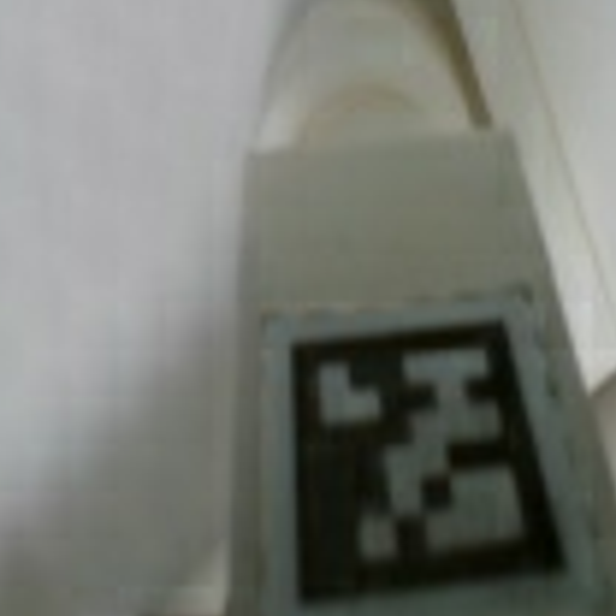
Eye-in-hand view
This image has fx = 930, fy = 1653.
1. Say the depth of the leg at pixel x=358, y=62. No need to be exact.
13 centimeters
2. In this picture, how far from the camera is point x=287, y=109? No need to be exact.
14 centimeters
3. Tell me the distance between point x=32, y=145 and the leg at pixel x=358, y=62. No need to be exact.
5 centimeters
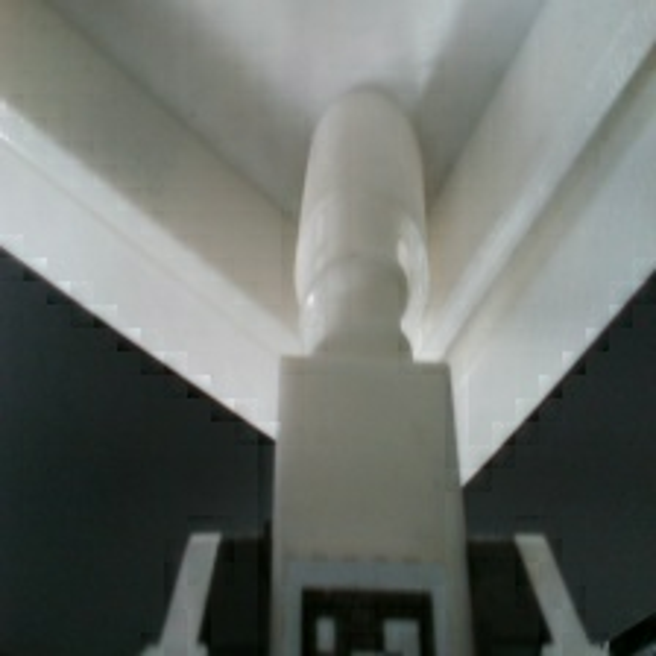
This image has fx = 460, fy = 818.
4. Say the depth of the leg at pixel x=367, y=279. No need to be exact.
8 centimeters
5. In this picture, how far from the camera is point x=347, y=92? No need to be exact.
12 centimeters
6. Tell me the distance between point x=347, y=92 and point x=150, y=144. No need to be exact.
5 centimeters
